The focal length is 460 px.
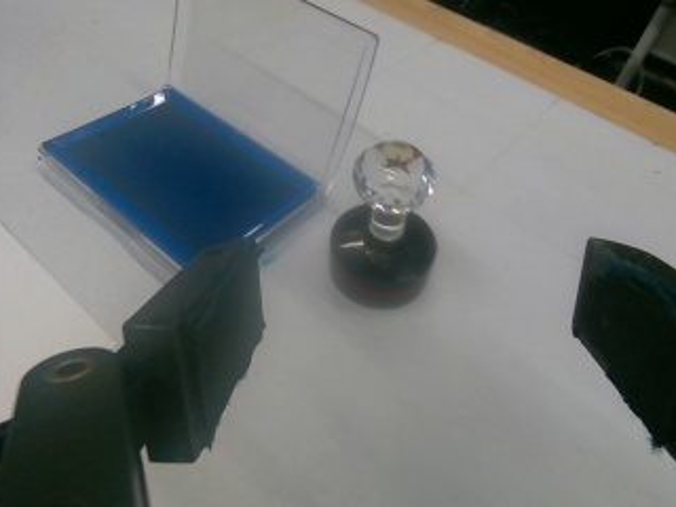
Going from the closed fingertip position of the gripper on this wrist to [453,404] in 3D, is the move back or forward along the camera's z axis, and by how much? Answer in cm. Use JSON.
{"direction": "forward", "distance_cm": 8.7}

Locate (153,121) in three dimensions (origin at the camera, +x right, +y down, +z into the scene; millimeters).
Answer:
(-110, -79, 287)

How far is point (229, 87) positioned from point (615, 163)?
0.27m

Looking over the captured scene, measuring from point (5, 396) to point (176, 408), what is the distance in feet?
0.56

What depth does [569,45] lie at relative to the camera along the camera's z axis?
1621 mm

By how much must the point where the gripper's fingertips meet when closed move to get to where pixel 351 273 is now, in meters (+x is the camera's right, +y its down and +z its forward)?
(-0.013, 0.003, 0.103)

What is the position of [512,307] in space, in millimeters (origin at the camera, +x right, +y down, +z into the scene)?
(90, 28, 230)

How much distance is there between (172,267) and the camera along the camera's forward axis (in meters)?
0.23

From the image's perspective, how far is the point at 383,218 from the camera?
8.25 inches

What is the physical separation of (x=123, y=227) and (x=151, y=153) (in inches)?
1.90

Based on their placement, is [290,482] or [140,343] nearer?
[140,343]

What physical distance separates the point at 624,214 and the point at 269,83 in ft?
0.76

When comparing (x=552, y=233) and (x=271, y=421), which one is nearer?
(x=271, y=421)

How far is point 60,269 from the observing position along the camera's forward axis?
23.5 cm

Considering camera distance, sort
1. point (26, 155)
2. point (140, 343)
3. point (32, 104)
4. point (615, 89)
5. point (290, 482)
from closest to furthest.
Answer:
point (140, 343)
point (290, 482)
point (26, 155)
point (32, 104)
point (615, 89)

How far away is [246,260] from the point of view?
9.0 cm

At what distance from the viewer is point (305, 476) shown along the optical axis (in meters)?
0.18

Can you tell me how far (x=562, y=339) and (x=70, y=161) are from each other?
27.5cm

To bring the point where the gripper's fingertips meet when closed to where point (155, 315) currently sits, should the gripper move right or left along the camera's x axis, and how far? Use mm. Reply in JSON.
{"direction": "left", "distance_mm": 46}

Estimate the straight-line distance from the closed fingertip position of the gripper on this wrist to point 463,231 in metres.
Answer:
0.16

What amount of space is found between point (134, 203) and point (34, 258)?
53 mm

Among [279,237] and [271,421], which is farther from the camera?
[279,237]

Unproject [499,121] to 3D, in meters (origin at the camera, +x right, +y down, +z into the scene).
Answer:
(0.120, -0.098, 0.330)

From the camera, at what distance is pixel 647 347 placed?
73 mm

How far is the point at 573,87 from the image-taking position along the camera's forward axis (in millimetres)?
399

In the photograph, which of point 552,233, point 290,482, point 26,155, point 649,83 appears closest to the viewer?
point 290,482

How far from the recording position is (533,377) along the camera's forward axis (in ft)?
0.68
